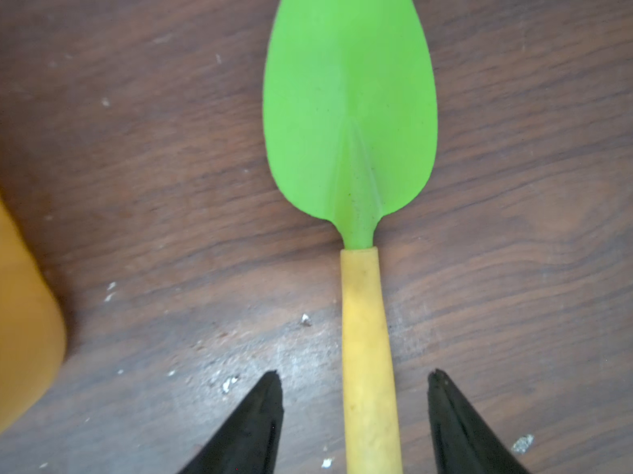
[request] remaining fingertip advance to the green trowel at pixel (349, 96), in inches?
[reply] 2.5 inches
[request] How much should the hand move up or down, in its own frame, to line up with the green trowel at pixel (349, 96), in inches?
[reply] up 3.4 inches
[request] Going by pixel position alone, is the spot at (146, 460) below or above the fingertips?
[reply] below
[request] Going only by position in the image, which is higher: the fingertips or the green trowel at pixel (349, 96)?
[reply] the green trowel at pixel (349, 96)
